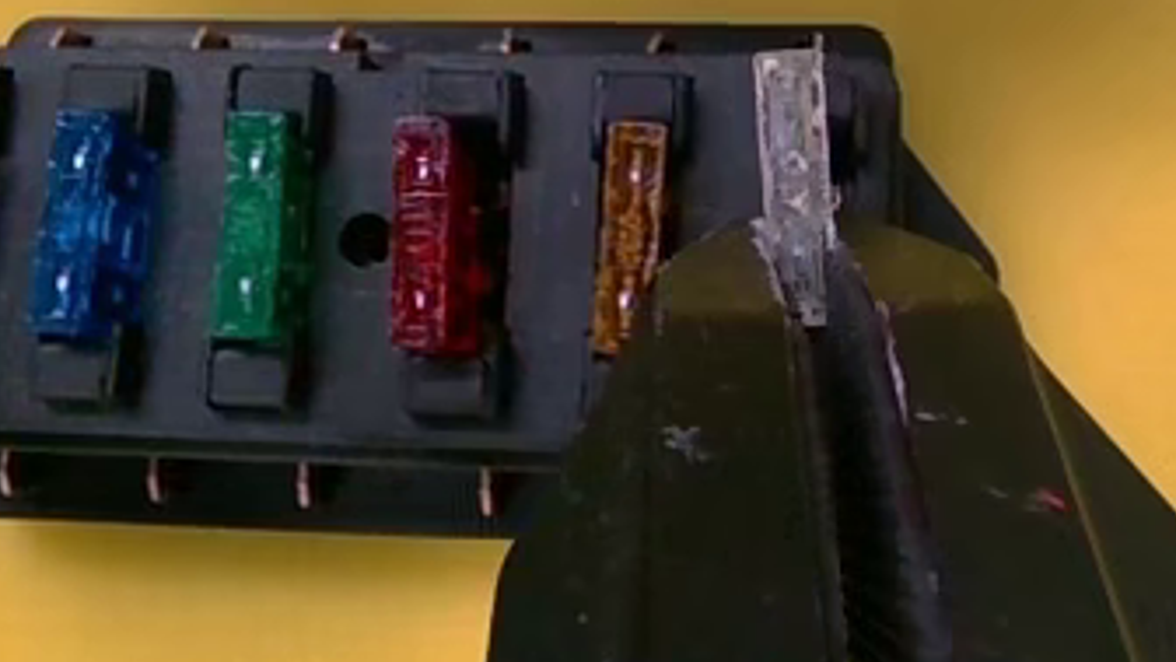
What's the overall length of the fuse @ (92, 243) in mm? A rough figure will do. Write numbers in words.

twenty-one millimetres

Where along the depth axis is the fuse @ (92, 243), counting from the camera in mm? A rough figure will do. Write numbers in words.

one hundred twenty millimetres

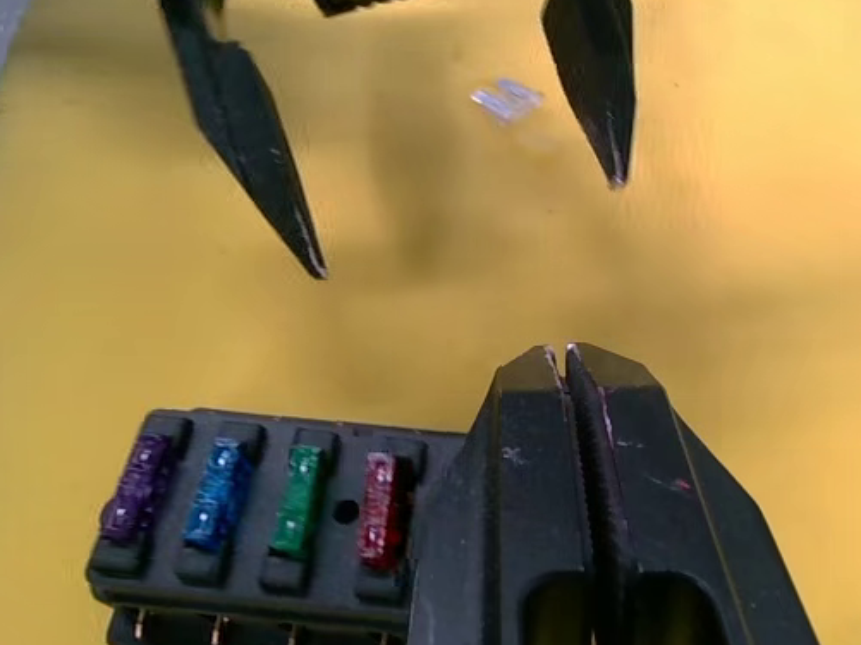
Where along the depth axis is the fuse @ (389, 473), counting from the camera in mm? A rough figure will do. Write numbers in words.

one hundred twenty-nine millimetres

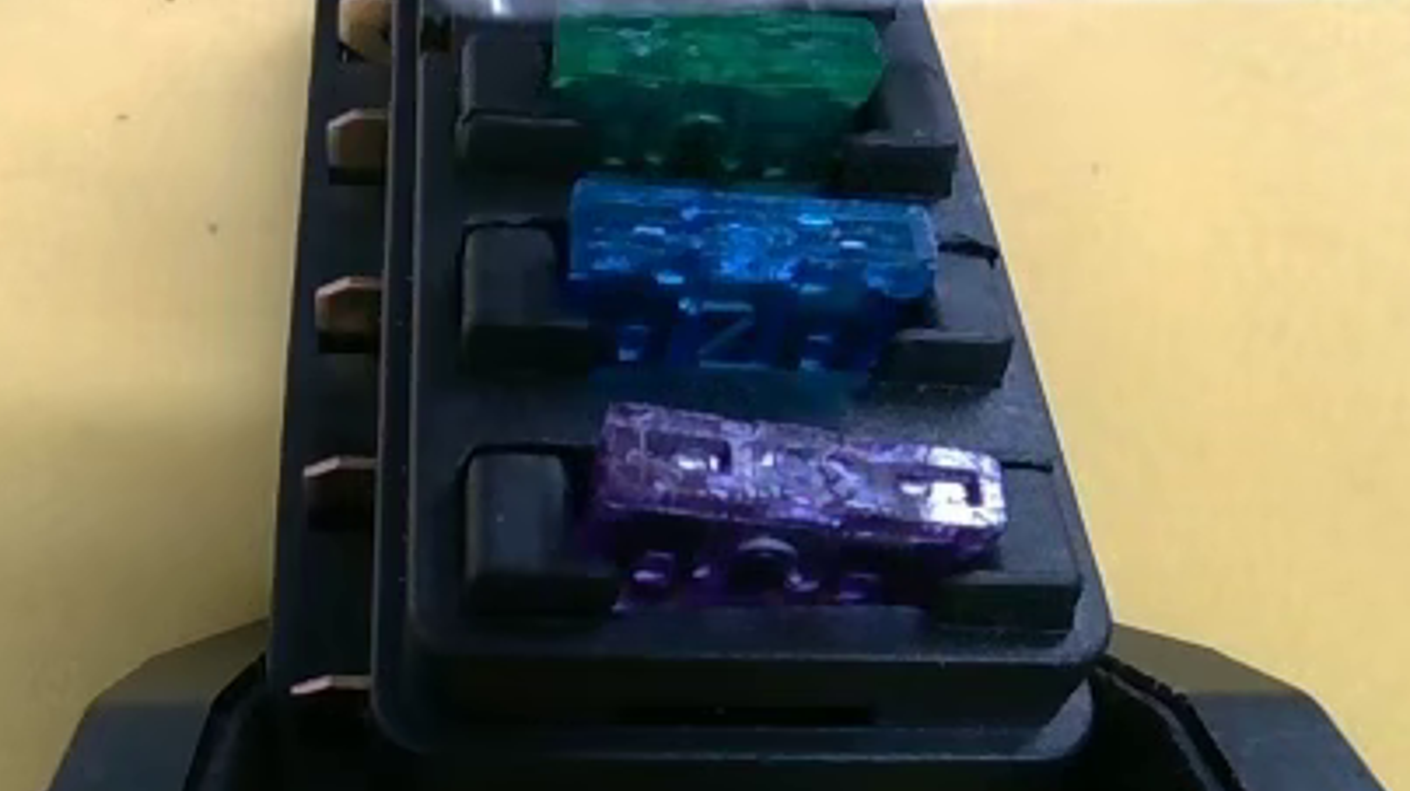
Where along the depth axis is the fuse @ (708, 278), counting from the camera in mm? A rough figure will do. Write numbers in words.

seventy-four millimetres

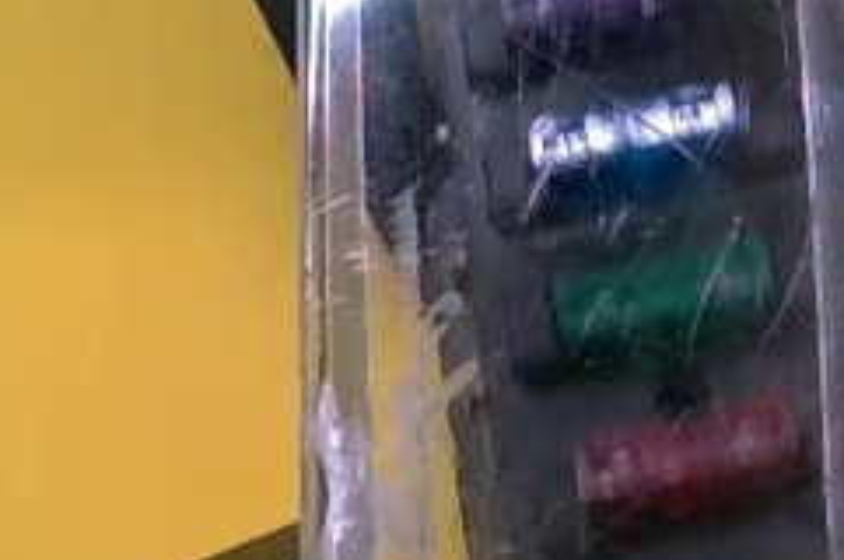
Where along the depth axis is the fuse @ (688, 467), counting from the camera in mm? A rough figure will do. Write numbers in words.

one hundred one millimetres

